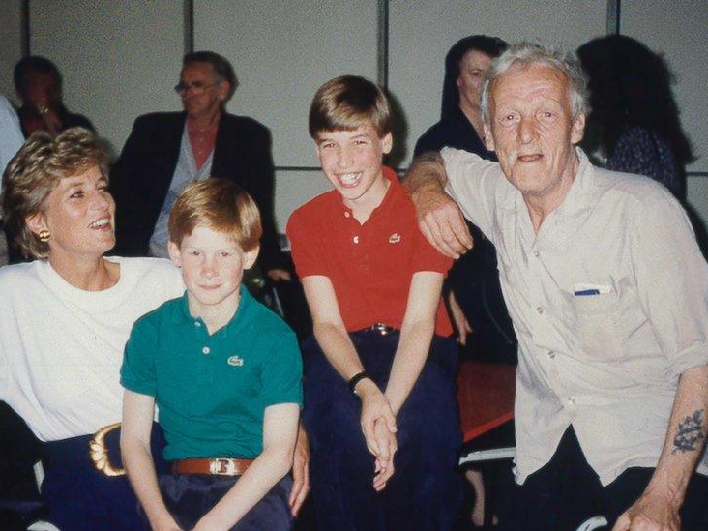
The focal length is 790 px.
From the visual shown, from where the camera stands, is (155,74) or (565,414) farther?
(155,74)

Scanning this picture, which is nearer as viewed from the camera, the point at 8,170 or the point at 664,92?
the point at 8,170

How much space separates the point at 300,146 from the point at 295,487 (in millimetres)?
3735

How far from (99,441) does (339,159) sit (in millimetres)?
921

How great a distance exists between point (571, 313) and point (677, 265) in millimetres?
282

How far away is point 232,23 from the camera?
5.42 m

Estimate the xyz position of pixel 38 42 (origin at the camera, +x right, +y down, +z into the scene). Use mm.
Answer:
(-2480, -1754, 6131)

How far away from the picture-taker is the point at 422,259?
2.04m

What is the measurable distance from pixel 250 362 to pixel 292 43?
3.90m

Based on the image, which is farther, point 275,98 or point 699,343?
point 275,98

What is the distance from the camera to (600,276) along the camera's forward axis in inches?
70.5

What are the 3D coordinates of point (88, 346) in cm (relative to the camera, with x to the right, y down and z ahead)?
(-66, 20, 194)

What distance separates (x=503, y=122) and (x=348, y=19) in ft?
11.5

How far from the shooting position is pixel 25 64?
18.0ft

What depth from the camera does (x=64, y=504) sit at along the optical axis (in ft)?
5.88

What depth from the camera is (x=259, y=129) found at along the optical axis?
431 cm

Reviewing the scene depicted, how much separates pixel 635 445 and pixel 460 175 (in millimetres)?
861

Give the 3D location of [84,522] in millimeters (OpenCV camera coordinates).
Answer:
(-617, 589, 1792)

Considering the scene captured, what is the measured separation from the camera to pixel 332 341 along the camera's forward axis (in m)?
2.01

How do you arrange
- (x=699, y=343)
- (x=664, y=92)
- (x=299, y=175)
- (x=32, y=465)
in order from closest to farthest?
(x=699, y=343) → (x=32, y=465) → (x=664, y=92) → (x=299, y=175)

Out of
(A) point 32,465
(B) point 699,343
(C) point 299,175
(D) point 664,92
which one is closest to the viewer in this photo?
(B) point 699,343

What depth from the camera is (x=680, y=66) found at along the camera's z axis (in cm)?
439

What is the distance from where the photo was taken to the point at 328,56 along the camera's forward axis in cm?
518
